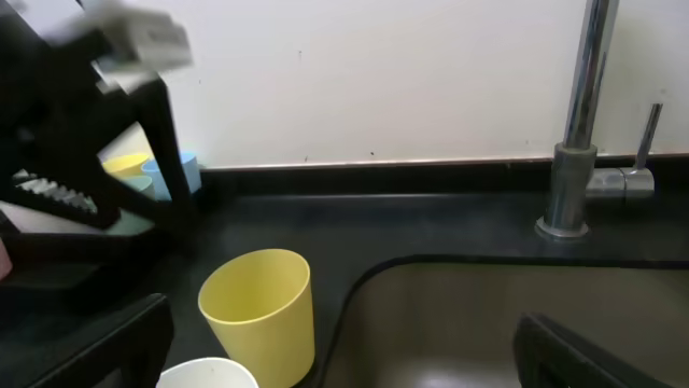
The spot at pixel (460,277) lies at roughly 344 mm from the camera.
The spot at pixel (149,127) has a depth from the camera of 177 mm.
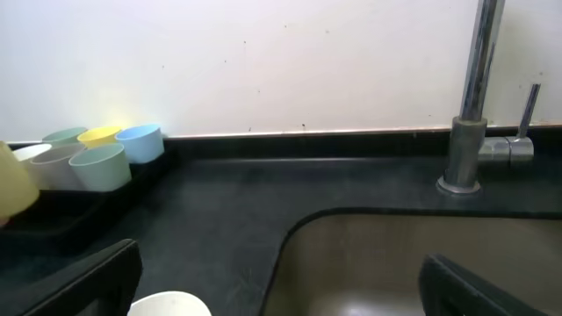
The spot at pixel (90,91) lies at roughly 565 mm from the camera.
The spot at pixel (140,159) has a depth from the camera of 487 mm.
